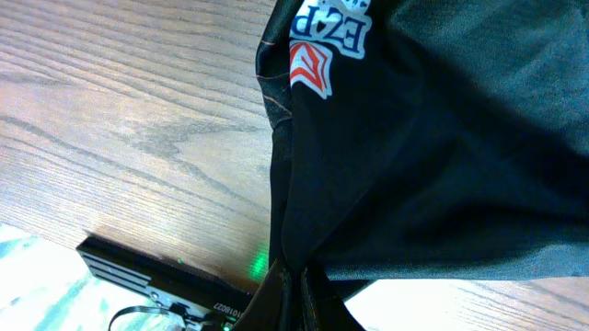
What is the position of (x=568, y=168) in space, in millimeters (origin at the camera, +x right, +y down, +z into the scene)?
(124, 1, 135)

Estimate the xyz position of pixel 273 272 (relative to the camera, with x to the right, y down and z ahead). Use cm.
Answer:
(-0.6, 2.8, 7.9)

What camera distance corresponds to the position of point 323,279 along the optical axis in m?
0.075

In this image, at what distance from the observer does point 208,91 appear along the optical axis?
0.175m

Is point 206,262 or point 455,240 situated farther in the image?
point 206,262

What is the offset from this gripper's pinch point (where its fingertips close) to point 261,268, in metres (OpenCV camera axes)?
(-0.031, 0.059, 0.176)

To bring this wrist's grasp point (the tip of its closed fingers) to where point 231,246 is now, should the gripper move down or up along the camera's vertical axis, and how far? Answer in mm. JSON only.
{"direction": "down", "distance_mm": 38}

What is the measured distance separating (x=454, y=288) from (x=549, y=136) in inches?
4.92

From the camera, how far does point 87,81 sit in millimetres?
201

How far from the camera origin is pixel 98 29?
17.3 centimetres

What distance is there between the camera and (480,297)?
20.4 cm

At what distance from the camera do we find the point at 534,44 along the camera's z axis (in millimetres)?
113

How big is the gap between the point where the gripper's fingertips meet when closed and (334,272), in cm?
5.3

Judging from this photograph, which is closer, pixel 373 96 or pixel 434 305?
pixel 373 96

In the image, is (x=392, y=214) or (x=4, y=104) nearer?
(x=392, y=214)

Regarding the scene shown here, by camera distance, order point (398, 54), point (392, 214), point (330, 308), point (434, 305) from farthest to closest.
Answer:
point (434, 305) → point (392, 214) → point (398, 54) → point (330, 308)

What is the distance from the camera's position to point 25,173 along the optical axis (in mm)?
309

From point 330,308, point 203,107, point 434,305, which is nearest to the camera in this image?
point 330,308

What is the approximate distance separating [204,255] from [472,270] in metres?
0.228

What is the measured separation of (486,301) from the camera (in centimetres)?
20.5

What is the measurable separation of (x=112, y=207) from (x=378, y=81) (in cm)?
28.0

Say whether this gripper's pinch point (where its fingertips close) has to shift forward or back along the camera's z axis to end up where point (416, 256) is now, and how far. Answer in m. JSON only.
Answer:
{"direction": "forward", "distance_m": 0.060}

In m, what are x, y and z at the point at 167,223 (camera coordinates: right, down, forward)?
(-0.122, 0.054, 0.279)

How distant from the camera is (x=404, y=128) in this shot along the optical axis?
0.139 metres

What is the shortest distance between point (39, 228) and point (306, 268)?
1.526 ft

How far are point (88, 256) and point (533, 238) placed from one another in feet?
1.367
